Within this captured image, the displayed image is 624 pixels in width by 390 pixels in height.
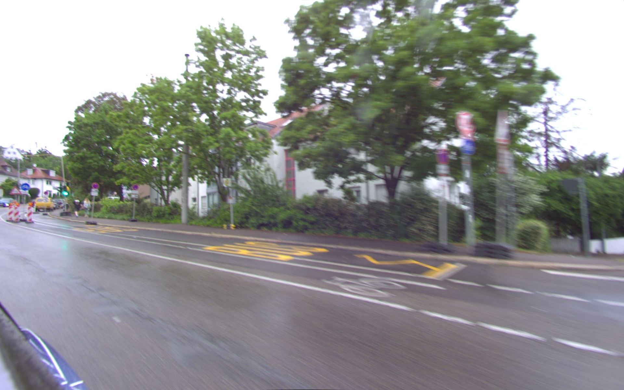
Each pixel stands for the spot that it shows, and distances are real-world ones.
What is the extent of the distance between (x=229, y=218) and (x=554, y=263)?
1401 cm

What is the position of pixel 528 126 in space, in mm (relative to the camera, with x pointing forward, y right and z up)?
(9763, 6668, 1979)

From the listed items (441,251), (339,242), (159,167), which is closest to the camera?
(441,251)

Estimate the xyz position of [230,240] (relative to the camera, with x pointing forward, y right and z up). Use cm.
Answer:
(1260, -297, -177)

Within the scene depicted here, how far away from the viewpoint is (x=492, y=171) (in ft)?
41.6

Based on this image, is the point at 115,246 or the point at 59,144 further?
the point at 59,144

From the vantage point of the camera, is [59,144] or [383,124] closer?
[383,124]

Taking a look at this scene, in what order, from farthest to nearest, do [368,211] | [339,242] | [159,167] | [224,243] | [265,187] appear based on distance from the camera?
1. [159,167]
2. [265,187]
3. [368,211]
4. [224,243]
5. [339,242]

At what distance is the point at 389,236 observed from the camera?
11.5 meters

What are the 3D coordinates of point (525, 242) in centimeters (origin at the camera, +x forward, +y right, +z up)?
(1413, 949, -207)

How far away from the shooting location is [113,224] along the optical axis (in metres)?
22.1

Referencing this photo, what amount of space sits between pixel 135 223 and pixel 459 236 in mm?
20201

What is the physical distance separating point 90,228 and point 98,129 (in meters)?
25.8

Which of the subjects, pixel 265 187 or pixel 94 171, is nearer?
pixel 265 187

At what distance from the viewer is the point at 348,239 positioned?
11635 millimetres

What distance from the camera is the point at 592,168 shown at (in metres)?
27.3

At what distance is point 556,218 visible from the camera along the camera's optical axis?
26516mm

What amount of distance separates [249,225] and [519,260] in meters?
11.6

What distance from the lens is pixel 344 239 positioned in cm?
1160

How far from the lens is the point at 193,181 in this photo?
27.9m

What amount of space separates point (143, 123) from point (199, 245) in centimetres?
1761

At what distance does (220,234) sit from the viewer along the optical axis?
45.8 ft

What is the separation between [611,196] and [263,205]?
84.5ft
